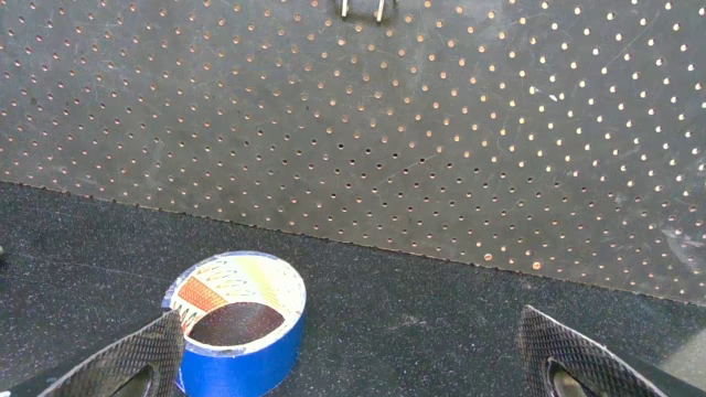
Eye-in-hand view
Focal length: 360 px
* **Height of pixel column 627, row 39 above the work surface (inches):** 9.0
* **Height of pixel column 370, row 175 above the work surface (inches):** 3.2
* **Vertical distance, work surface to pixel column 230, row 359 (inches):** 2.0
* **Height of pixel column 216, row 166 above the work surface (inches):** 2.4
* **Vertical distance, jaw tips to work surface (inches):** 6.1
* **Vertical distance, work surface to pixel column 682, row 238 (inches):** 2.9
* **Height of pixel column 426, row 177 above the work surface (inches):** 3.5
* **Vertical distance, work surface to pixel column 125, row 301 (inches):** 0.0
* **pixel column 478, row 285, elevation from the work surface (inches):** 0.0
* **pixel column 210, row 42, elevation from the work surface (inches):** 6.9
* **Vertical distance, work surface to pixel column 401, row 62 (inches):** 7.3
